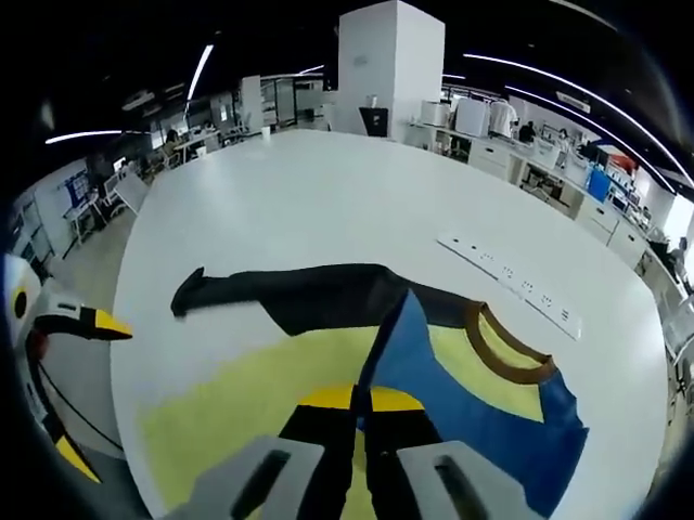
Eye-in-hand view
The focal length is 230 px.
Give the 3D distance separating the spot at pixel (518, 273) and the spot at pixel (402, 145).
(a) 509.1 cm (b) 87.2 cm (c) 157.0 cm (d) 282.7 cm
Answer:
(b)
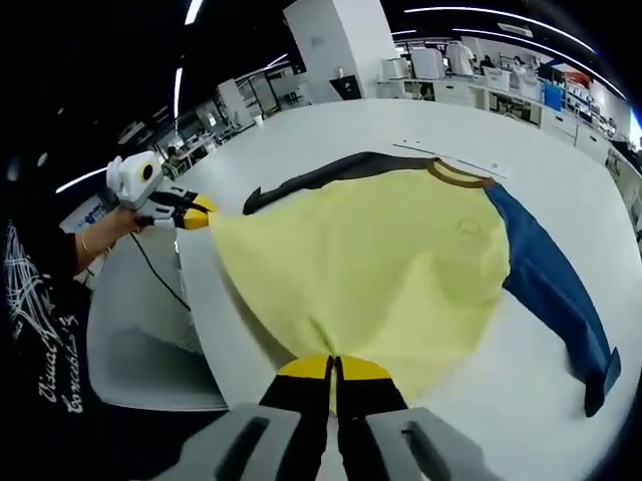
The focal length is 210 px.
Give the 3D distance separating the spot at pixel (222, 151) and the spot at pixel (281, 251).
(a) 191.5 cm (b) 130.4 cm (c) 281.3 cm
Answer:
(b)
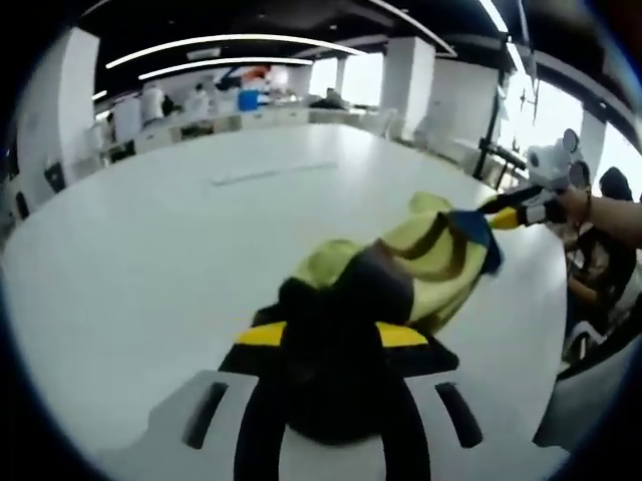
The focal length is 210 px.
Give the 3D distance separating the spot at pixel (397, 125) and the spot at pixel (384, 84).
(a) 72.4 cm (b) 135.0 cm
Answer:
(b)
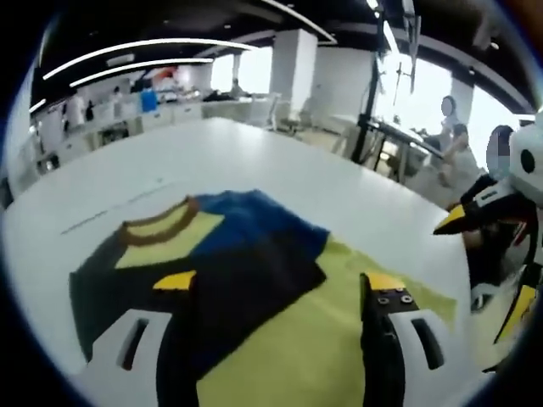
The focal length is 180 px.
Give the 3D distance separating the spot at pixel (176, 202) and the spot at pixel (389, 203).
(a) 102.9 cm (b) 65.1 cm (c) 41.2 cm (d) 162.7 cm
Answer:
(c)
